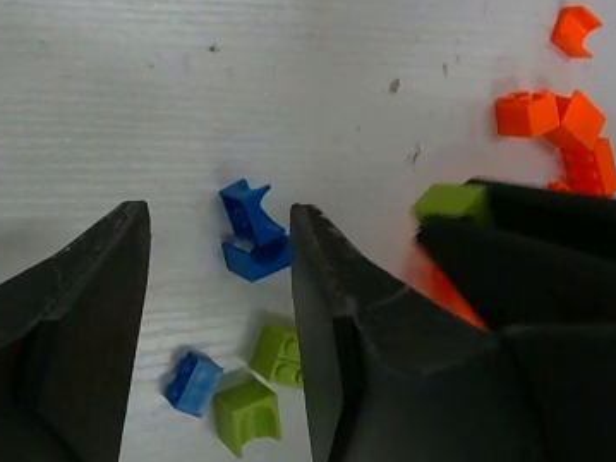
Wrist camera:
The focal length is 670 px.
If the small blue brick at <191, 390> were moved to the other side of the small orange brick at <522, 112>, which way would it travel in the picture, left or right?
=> right
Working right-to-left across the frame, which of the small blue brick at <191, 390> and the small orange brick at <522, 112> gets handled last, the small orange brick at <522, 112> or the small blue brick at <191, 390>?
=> the small blue brick
